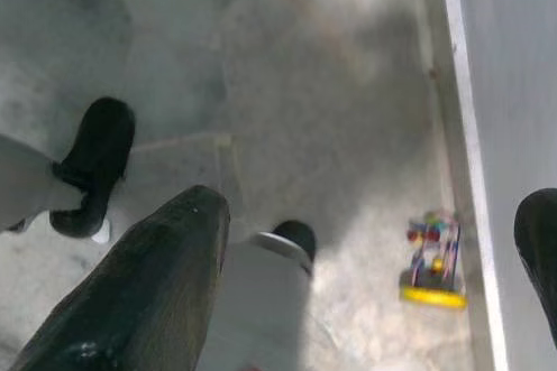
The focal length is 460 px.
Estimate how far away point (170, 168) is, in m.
0.637
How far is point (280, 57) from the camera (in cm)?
64.1
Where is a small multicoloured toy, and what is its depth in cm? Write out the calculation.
Location: (428, 283)
Opposite edges: (432, 212), (432, 304)
Size in pixels = 304 - 212 = 92 px
Physical size ~ 12.7 cm
Distance from the camera = focal length * physical size / size in pixels = 460 * 12.7 / 92 = 63.5 cm
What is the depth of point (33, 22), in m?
0.626
